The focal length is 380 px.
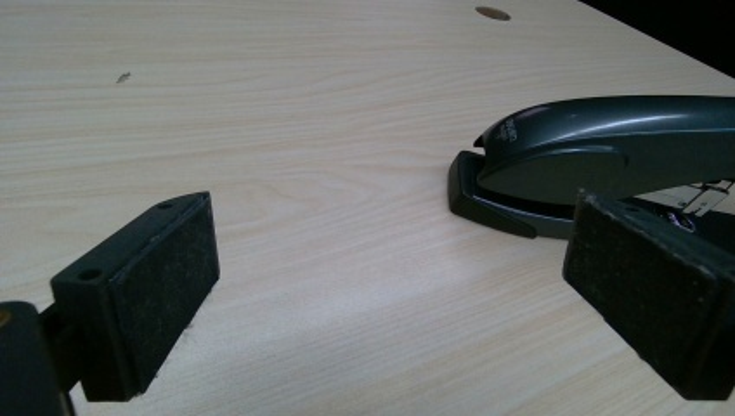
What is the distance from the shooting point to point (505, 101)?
1.079 ft

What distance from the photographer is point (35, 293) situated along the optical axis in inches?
5.65

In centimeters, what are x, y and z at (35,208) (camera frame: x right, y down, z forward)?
(-15.1, 0.1, 17.0)

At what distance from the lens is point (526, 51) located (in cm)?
42.6

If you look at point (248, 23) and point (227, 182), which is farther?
point (248, 23)

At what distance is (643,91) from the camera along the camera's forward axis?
1.327 feet

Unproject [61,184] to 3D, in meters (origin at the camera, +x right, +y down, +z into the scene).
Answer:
(-0.149, -0.011, 0.182)

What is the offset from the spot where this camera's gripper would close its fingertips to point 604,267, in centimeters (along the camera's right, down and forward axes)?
(4.2, 0.7, -3.0)

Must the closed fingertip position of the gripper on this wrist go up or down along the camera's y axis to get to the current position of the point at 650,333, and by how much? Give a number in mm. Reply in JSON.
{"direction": "down", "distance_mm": 18}

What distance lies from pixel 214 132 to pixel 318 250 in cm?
10.8

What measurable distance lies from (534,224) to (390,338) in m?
0.11

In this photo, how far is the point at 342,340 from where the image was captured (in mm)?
153

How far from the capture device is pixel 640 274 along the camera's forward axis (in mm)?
73

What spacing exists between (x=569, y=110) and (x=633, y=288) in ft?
0.44

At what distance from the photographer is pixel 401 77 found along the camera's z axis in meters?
0.33

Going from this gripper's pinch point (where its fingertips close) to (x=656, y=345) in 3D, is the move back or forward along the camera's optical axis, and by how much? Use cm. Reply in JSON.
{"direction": "back", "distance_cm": 4.2}

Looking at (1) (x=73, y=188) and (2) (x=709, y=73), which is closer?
(1) (x=73, y=188)

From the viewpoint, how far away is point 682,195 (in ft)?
0.67

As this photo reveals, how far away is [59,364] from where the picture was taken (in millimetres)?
57

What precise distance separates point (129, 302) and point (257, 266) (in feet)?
0.35

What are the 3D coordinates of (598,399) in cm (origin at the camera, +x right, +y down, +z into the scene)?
(9.6, 7.9, 15.4)

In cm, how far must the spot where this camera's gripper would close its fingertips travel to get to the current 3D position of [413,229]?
9.2

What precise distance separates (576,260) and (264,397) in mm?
111

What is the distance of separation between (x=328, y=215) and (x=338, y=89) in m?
0.14

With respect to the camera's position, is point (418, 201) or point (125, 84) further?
point (125, 84)

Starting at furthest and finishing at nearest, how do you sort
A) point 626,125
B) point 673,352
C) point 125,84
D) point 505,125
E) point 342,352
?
point 125,84, point 505,125, point 626,125, point 342,352, point 673,352

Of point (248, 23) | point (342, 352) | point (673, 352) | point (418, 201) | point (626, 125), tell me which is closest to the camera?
point (673, 352)
